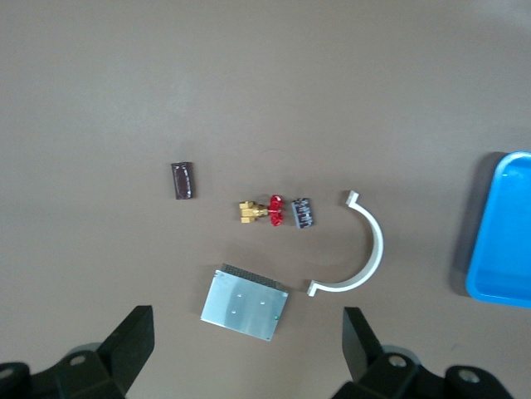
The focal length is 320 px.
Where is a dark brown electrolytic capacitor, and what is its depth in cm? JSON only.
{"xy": [181, 169], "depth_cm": 53.8}
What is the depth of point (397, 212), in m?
0.565
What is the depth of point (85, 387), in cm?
8.8
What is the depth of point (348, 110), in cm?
53.8
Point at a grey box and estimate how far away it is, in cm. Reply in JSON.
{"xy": [246, 302], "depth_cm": 55.4}
